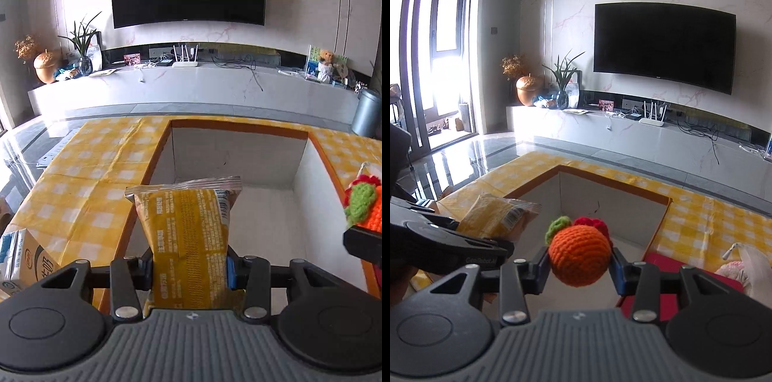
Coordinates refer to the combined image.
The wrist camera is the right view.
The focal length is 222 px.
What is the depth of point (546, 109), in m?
2.036
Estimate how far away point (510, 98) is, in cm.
230.5
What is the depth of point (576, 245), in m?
0.112
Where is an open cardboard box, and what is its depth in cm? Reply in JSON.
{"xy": [614, 185], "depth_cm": 35.3}
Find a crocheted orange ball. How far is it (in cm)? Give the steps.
Location: (578, 254)
Endpoints: (550, 262), (611, 247)
Apparent size = sqrt((611 - 550)^2 + (262 - 247)^2) = 63 px
Actual size ≈ 3.4 cm
Depth = focal length * actual size / apparent size = 222 * 3.4 / 63 = 12.0 cm
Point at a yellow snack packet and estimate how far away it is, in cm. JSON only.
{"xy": [497, 219], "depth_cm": 21.0}
